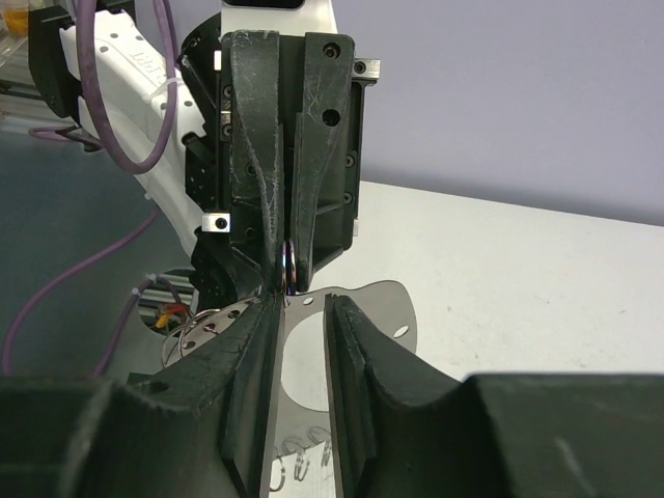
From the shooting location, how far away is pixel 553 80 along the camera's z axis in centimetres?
61.4

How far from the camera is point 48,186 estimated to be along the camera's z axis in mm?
616

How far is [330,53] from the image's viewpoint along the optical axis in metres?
0.20

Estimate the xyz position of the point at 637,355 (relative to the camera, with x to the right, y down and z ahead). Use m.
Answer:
(0.414, 0.144, 0.622)

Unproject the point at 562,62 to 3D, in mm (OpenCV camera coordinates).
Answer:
(300, -242, 593)

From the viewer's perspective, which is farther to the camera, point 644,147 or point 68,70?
point 644,147

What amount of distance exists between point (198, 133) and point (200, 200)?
0.05 metres

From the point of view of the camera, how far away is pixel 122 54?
37.8 cm

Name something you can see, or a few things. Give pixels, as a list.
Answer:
- keyring (374, 309)

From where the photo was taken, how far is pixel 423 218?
71.2 centimetres

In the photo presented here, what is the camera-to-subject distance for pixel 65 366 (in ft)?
1.53

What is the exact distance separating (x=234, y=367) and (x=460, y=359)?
0.53 metres

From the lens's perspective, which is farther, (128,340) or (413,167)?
(413,167)

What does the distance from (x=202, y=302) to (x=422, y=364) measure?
0.44 m

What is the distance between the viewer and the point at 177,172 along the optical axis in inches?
15.57

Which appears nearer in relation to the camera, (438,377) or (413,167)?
(438,377)

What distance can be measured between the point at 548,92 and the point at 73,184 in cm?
68.0

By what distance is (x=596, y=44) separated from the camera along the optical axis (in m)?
0.57
